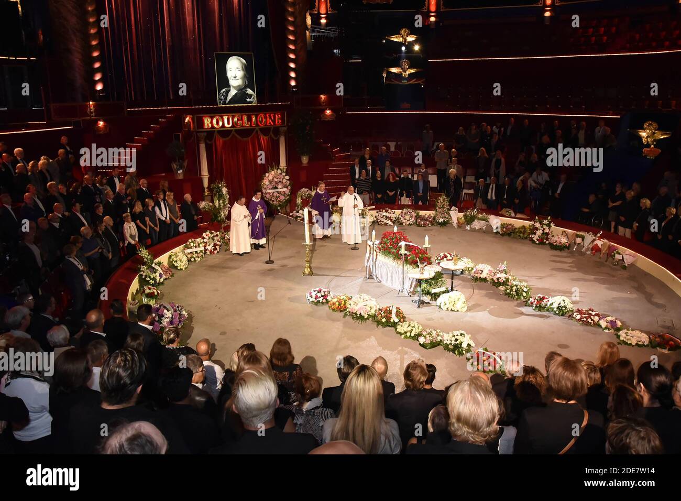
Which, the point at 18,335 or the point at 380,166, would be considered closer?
the point at 18,335

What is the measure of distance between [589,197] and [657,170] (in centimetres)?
240

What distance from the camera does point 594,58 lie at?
69.7ft

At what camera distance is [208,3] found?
2116 centimetres

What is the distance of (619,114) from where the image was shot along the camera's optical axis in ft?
62.4

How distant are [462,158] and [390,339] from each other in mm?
13368

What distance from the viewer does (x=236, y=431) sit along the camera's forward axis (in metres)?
4.71

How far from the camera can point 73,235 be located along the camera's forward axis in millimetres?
11047

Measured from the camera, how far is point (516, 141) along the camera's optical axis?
21.9 m

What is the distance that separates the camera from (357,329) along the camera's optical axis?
10.4 m

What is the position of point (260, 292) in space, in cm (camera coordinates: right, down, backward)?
(-166, 87, -1210)

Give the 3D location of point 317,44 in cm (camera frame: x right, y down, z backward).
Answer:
(-96, -851, -2405)

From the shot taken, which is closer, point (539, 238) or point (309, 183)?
point (539, 238)

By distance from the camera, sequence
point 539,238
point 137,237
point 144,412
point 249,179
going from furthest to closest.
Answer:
point 249,179 → point 539,238 → point 137,237 → point 144,412

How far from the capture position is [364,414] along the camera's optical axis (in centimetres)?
411

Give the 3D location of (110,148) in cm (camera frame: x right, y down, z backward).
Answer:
(-704, -312, -1781)

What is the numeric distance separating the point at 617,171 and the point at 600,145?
4.36 feet

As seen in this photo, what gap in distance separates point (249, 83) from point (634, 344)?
48.2ft

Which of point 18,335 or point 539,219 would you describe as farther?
point 539,219

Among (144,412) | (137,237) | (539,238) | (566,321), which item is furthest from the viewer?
(539,238)

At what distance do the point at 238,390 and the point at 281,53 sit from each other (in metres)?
20.7

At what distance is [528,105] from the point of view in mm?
22750

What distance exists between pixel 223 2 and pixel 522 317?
1679 cm
